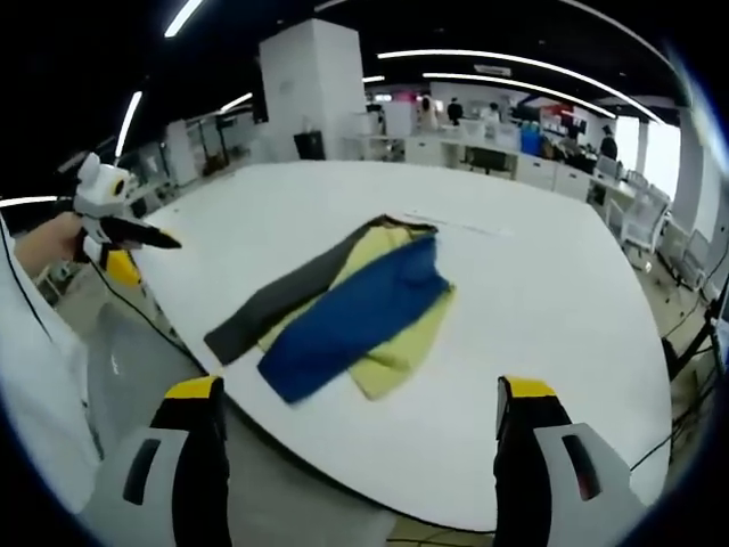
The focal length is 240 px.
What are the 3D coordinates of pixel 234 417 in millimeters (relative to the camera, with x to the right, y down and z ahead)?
(-170, 194, 250)

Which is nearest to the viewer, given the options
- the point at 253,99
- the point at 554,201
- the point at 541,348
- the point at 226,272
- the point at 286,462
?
the point at 286,462

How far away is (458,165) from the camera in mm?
2871

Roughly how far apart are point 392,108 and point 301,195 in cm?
201.7

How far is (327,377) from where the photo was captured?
279mm

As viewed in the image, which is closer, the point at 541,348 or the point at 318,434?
the point at 318,434

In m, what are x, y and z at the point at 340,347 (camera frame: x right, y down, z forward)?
(-0.026, 0.092, 0.295)

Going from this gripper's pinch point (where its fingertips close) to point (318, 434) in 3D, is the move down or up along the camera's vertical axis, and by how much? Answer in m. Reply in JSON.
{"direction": "down", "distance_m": 0.122}

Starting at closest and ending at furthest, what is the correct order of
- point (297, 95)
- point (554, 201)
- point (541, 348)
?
1. point (541, 348)
2. point (554, 201)
3. point (297, 95)

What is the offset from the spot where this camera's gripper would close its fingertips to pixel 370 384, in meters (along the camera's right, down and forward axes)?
(0.001, 0.076, 0.139)

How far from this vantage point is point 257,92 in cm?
263.2

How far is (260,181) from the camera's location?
1177 millimetres

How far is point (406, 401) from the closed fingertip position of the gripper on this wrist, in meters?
0.156

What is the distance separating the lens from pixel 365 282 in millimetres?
378

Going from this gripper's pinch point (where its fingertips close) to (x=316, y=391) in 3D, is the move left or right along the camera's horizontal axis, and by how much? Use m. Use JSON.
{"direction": "left", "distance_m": 0.065}

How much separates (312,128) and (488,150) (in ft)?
7.659

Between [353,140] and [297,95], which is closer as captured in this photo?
[297,95]

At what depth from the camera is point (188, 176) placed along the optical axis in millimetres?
5337

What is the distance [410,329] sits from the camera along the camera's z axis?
32.4cm

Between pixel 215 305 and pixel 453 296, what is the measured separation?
432 mm

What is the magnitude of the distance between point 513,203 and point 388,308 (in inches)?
25.55

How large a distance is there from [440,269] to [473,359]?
0.198 metres

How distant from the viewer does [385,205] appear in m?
0.700

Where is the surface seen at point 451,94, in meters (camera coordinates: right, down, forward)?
(2.824, -5.572, 5.555)

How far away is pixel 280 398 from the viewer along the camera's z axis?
25.9 cm

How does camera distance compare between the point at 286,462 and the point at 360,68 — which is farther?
the point at 360,68

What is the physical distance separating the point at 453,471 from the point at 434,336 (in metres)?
0.184
